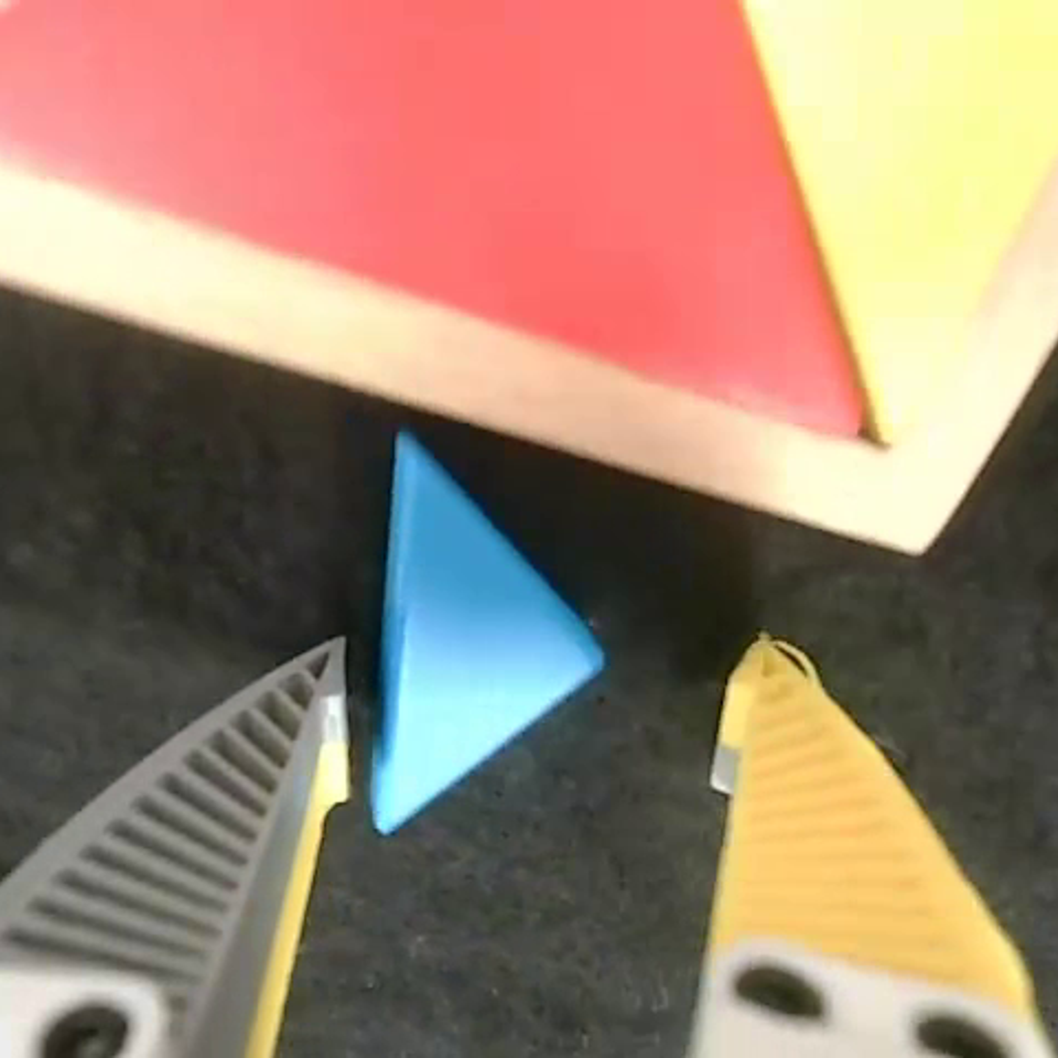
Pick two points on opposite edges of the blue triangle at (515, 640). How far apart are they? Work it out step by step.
True size ≈ 2.5 cm
Edges: (384, 632), (598, 646)
Size in the image = √((598 - 384)² + (646 - 632)²) = 214 px
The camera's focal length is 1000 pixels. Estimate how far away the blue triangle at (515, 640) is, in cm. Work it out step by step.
Depth = focal length × true size / size in the image = 1000 × 2.5 / 214 = 11.7 cm
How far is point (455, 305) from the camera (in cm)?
10.1
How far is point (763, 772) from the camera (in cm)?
10.1
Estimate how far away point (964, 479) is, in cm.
10.9
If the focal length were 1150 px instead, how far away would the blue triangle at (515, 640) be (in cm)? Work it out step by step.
Depth = focal length × true size / size in the image = 1150 × 2.5 / 214 = 13.4 cm
